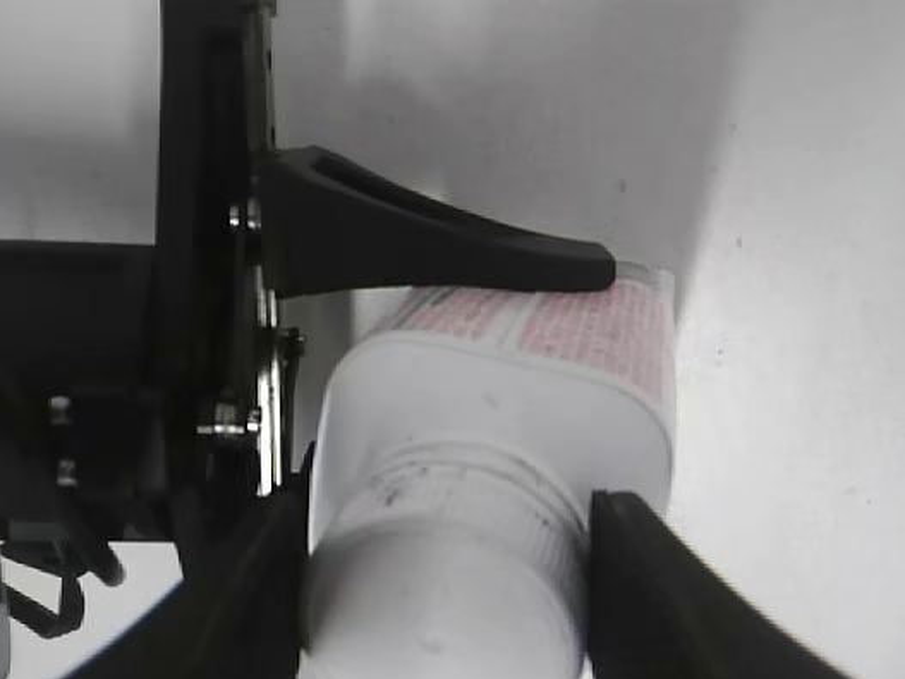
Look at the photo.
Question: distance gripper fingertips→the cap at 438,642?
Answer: 1.7 cm

